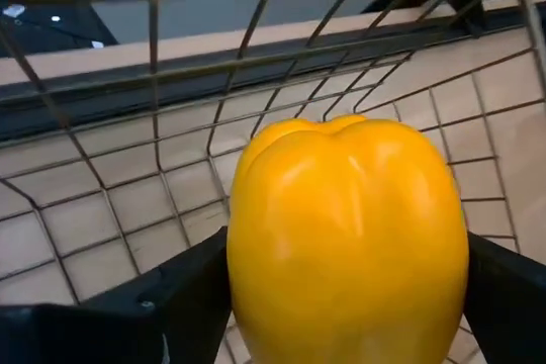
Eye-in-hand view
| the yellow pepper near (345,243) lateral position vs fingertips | Left 0.3 cm. |
